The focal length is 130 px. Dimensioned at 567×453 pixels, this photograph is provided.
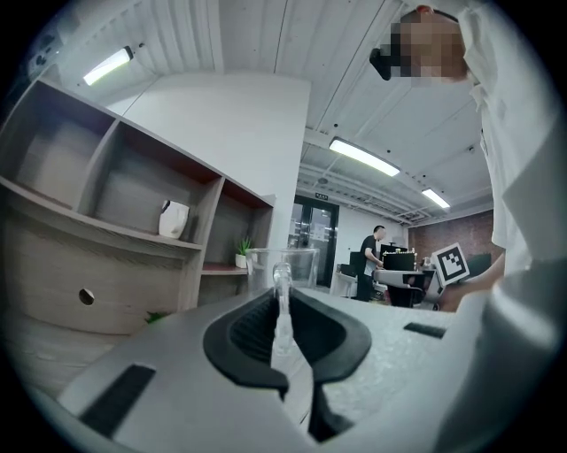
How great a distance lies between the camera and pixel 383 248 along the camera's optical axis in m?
3.420

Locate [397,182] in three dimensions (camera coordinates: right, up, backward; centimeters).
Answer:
(260.2, 97.6, -243.0)

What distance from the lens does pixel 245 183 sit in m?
0.701

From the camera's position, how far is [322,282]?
3.444 m

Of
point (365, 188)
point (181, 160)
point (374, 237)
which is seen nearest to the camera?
point (181, 160)

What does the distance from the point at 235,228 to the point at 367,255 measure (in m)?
2.119

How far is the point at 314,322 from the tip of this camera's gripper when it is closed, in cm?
4.1

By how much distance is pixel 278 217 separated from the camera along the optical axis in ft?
2.300

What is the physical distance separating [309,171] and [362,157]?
48.86 inches

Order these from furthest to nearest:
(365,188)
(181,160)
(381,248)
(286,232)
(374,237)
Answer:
1. (381,248)
2. (365,188)
3. (374,237)
4. (286,232)
5. (181,160)

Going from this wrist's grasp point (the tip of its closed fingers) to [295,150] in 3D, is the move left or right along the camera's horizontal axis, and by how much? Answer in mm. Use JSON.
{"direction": "right", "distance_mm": 72}

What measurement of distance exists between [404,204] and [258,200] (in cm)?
433.5

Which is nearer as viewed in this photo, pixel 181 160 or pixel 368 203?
pixel 181 160

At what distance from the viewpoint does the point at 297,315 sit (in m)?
0.088

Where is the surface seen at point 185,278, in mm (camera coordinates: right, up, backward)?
(-293, -160, -334)

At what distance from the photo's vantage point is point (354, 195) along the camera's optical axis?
347.7 cm

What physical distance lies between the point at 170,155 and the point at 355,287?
441.9 centimetres

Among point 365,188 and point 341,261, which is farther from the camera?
point 341,261

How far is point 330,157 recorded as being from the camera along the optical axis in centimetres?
236.2

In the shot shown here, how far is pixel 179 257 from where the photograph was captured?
34.3 centimetres

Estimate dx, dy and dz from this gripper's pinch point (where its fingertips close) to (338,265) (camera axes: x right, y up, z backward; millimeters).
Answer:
(1521, -1065, -3324)

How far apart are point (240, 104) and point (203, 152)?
1.770 ft

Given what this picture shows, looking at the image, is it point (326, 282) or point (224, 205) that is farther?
point (326, 282)

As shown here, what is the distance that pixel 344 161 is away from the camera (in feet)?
7.725

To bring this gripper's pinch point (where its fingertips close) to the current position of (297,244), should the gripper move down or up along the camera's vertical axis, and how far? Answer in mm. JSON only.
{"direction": "down", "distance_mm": 467}

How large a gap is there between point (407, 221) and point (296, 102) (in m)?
5.111

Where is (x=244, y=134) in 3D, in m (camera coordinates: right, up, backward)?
(-0.250, 0.594, -0.762)
